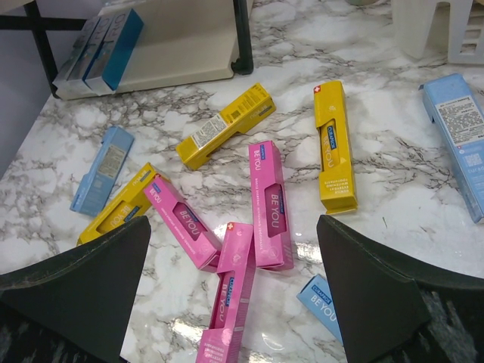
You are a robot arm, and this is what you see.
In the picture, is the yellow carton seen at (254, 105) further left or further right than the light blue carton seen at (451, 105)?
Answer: left
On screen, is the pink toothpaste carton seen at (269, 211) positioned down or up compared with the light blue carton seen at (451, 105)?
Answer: down
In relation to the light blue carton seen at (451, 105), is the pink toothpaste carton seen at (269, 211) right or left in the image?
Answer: left
